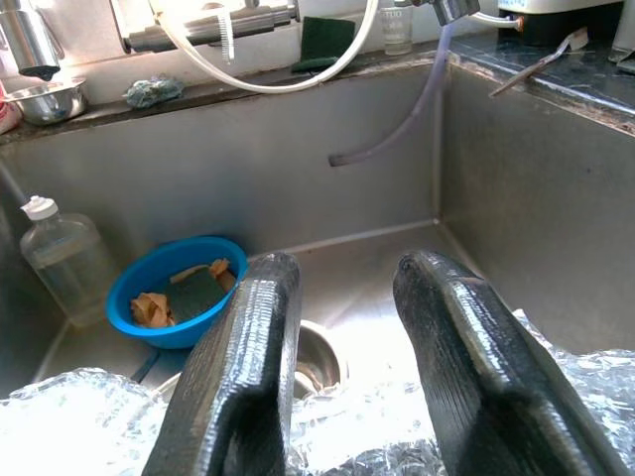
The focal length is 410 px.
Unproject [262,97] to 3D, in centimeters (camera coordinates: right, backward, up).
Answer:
(-6.5, -43.9, 15.7)

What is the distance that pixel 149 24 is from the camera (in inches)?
15.99

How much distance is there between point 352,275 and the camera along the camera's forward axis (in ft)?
1.605

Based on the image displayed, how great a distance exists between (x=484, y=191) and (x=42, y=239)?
1.561 feet

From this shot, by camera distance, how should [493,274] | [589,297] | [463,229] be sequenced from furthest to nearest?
[463,229] > [493,274] > [589,297]

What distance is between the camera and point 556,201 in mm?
304

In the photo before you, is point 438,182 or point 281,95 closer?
point 281,95

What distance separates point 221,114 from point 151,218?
6.40 inches

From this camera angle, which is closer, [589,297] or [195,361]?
[195,361]

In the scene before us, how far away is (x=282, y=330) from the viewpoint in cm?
6.6

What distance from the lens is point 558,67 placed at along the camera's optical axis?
1.046 feet

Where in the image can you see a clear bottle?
(60,258)

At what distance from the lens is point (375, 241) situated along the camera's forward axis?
1.760 ft

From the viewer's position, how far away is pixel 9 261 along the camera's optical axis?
41.7 centimetres

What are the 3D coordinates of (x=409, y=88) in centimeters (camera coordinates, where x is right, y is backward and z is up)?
(10.3, -45.5, 17.4)

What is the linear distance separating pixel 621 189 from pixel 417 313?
0.764 feet

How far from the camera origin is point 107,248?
48.9 cm

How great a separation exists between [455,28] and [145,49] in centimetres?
33.6
